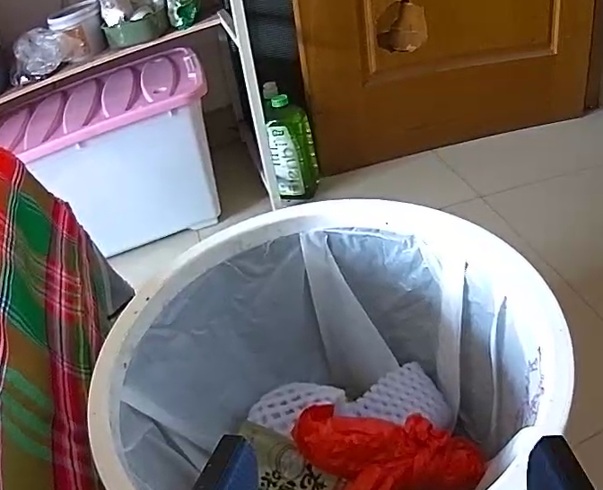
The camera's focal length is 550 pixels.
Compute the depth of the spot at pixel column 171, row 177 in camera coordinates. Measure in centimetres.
110.3cm, roughly.
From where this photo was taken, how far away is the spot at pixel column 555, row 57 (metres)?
Approximately 1.261m.
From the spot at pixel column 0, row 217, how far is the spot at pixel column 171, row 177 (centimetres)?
The distance is about 73.8cm.
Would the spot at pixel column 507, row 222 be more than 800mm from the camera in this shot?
yes
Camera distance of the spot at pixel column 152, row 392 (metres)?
Around 0.301m.
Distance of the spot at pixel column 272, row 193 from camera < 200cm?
yes
